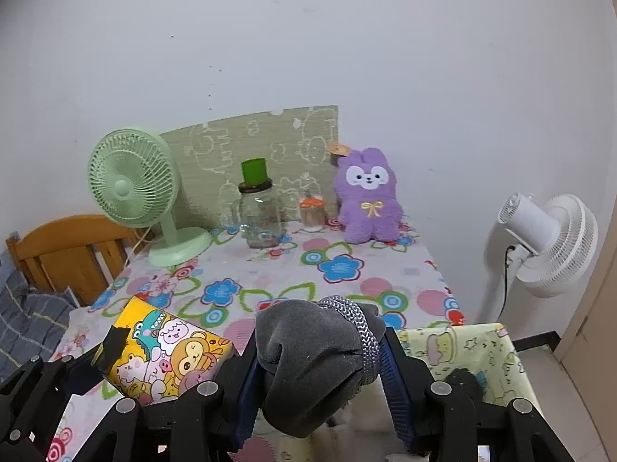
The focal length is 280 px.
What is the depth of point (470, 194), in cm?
68.7
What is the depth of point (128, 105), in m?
0.534
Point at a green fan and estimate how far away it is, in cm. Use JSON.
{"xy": [133, 173], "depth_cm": 42.1}
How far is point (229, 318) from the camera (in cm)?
42.1
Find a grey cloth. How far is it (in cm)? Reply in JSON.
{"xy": [309, 349], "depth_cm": 8.7}
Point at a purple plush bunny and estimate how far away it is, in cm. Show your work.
Position in the image: (365, 179)
Edges: (340, 200), (395, 192)
Span in the image = √((395 − 340)² + (200 − 192)²) = 56 px
Physical span ≈ 11.9 cm
Depth = focal length × physical span ÷ span in the image = 280 × 11.9 ÷ 56 = 59.5 cm
